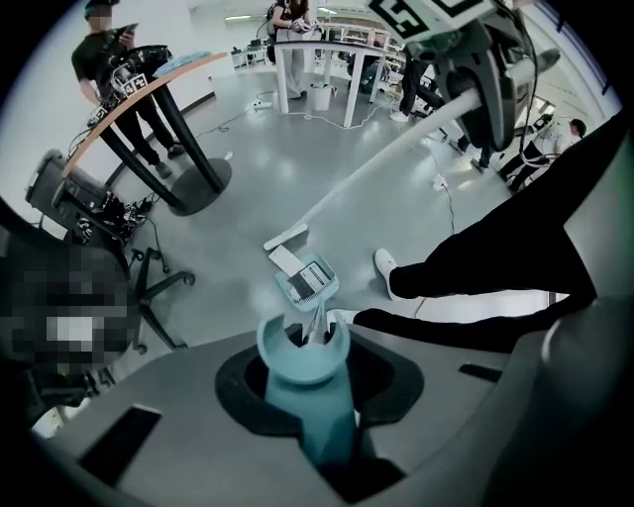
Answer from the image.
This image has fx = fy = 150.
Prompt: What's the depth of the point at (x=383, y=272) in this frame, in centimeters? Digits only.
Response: 75.9

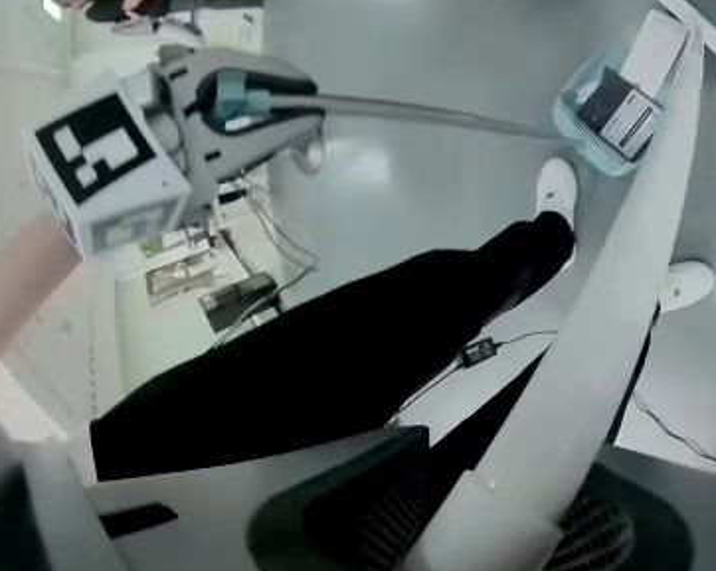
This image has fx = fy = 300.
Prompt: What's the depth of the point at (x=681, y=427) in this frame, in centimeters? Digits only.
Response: 49.0

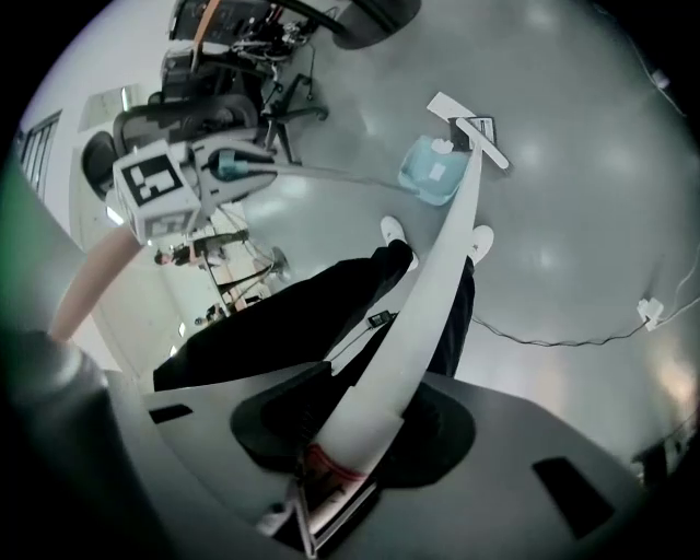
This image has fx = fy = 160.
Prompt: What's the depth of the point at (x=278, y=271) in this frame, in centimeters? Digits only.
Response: 204.8

